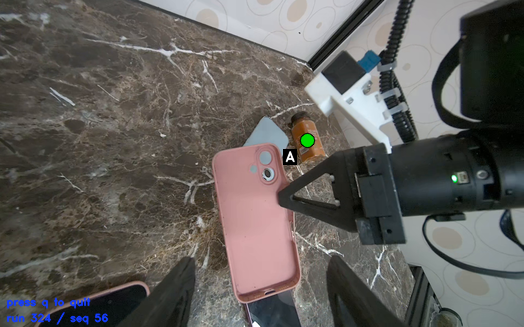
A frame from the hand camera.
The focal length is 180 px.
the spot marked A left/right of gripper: right
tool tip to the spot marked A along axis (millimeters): 307
